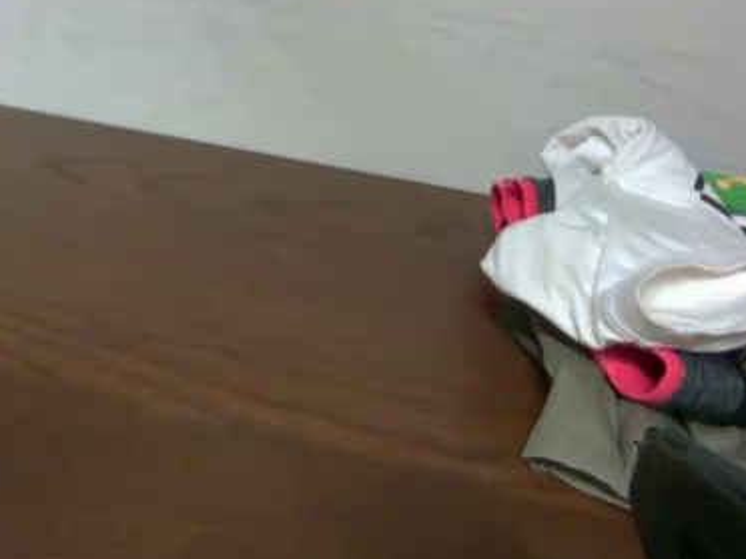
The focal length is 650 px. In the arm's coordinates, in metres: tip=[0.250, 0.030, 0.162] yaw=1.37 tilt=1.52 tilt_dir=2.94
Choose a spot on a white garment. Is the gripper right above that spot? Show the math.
White garment: pixel (650, 267)
Spot straight below the gripper: below the picture
Gap right in the picture ≈ 0.179 m
Gap up in the picture ≈ 0.225 m
Picture right, in the arm's axes = (cos(yaw), sin(yaw)) = (cos(1.37), sin(1.37)) = (0.199, 0.980)
Picture up, in the arm's axes = (-sin(yaw), cos(yaw)) = (-0.980, 0.199)
Move = gap right × picture right + gap up × picture up = 0.179 × (0.199, 0.980) + 0.225 × (-0.980, 0.199) = (-0.185, 0.220) m
Goal = tip + move = (0.250, 0.030) + (-0.185, 0.220) = (0.065, 0.250) m
Distance to move = √((-0.185)² + 0.220²) = 0.287 m
Lined up (within 0.02 m)? 0.287 ≥ 0.02, so no
